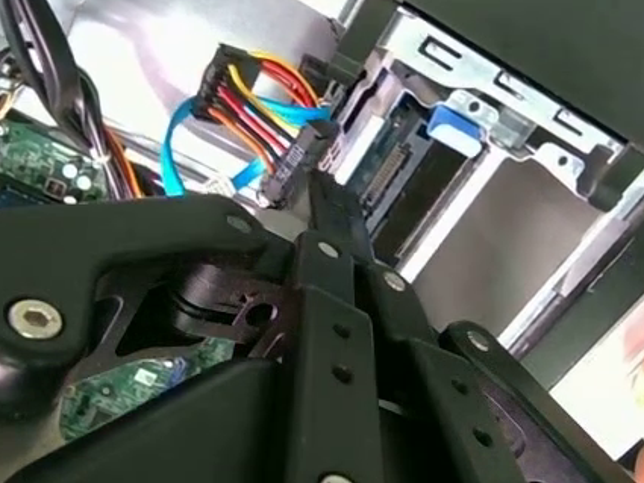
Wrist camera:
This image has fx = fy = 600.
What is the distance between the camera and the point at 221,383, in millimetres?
Roughly 81 mm from the viewpoint.
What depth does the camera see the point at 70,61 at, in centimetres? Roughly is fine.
Around 21 cm.
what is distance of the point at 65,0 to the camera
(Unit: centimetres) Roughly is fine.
About 25 cm from the camera.
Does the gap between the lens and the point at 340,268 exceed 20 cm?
no
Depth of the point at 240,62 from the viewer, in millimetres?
About 184 mm from the camera.
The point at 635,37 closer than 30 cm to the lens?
yes
